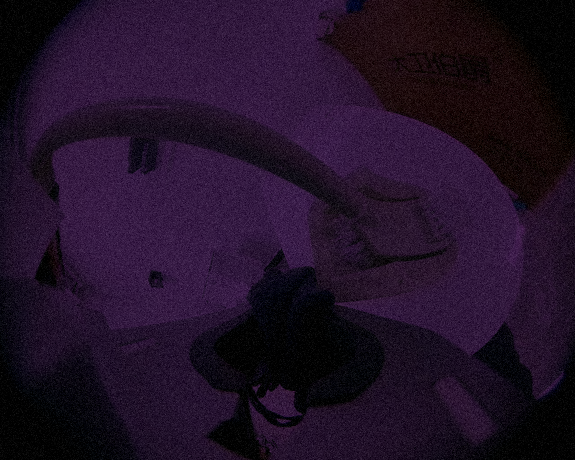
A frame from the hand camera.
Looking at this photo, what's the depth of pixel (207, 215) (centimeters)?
Close to 73.8 centimeters.
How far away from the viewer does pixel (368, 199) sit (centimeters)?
Somewhere near 9.5 centimeters.
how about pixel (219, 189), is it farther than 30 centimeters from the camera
yes
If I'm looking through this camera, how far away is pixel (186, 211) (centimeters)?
It's about 68.1 centimeters away.
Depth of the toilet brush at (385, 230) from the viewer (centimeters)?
The depth is 8.4 centimeters.
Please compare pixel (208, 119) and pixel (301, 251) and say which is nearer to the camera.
Pixel (208, 119) sits closer.
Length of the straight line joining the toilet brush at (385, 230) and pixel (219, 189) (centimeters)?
Around 75.4 centimeters.
